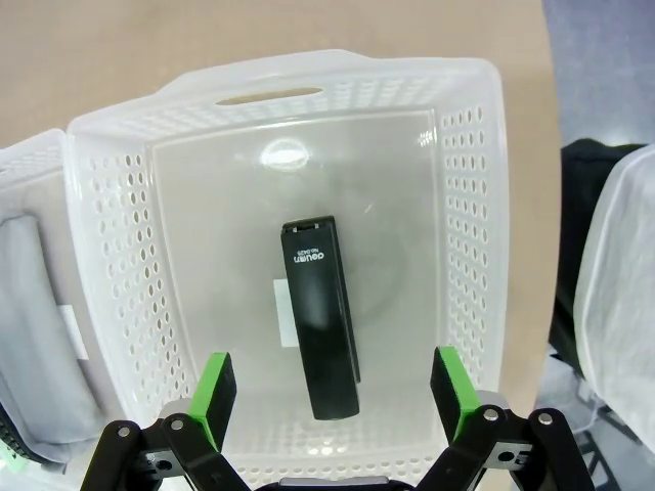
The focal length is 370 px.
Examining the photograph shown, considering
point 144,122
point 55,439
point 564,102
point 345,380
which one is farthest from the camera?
point 564,102

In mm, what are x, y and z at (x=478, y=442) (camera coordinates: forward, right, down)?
(83, 39, 50)

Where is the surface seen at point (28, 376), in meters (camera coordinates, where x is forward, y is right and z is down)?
(0.223, -0.251, 0.105)

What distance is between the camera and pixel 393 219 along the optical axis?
22.9 cm

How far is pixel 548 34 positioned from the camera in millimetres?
198

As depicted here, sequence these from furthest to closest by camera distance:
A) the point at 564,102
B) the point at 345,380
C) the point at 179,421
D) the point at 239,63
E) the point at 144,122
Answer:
the point at 564,102 > the point at 345,380 > the point at 144,122 > the point at 239,63 > the point at 179,421

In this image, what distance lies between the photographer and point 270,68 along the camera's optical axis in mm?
142

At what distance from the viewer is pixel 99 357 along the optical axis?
0.849 feet

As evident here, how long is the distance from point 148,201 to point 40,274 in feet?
0.406

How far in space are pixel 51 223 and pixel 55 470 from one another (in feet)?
0.688

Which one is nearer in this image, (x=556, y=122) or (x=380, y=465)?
(x=556, y=122)

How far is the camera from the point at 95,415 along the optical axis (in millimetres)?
260

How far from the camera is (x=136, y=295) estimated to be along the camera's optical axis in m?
0.204

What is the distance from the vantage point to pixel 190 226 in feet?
0.765

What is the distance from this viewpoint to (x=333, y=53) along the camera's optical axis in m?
0.140

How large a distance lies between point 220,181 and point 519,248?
0.675ft

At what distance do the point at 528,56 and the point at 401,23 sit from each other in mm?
91

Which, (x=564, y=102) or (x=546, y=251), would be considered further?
(x=564, y=102)

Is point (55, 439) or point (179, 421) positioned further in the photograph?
point (55, 439)

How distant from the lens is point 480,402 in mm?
102

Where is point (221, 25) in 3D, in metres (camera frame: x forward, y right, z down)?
(0.205, -0.070, -0.149)

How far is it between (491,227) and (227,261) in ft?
0.533

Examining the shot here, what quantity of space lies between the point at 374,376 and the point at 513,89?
0.223 m
